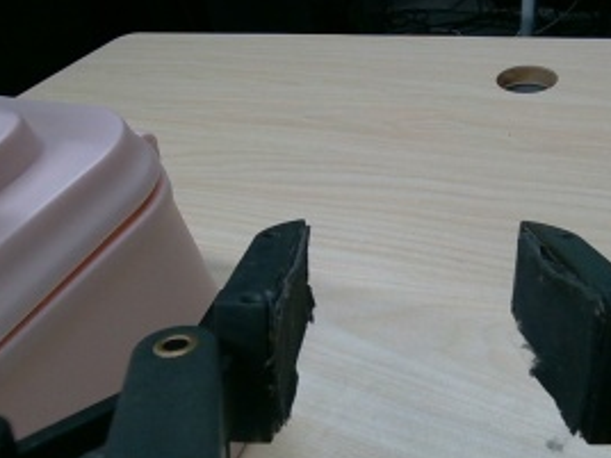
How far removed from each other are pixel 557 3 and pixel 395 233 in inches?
70.25

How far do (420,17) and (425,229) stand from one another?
2078 mm

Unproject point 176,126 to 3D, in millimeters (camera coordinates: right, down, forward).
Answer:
(-114, -93, 465)

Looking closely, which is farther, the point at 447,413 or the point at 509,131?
the point at 509,131

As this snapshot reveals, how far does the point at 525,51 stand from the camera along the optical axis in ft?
1.414

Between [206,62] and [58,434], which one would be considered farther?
[206,62]

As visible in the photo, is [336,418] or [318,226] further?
[318,226]

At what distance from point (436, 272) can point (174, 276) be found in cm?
15.0

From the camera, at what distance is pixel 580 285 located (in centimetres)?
7.1

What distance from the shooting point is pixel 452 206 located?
303 millimetres

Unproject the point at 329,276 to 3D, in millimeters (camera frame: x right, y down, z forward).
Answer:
(15, 27, 285)

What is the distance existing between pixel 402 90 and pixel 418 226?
17.8 centimetres

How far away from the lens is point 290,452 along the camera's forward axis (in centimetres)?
21.6

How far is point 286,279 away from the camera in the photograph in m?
0.081

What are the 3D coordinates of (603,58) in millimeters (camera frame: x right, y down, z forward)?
(255, -147, 395)

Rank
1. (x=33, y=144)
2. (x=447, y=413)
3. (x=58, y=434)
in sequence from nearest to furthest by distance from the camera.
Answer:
(x=58, y=434) → (x=33, y=144) → (x=447, y=413)

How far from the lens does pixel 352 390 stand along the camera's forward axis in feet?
0.753

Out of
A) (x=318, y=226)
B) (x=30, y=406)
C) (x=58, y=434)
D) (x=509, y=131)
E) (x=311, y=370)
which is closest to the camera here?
(x=58, y=434)

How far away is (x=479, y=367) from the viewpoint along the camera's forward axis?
22.0 centimetres

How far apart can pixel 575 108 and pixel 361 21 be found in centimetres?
161.1

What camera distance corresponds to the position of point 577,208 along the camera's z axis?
0.275 meters

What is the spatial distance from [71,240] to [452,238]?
8.11 inches

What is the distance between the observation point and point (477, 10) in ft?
6.649
